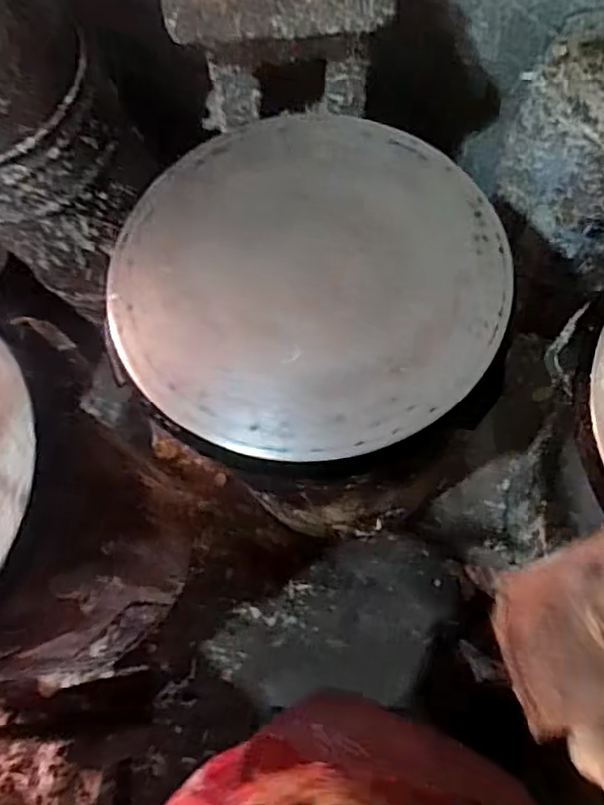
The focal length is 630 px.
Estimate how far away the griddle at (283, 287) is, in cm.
60.5
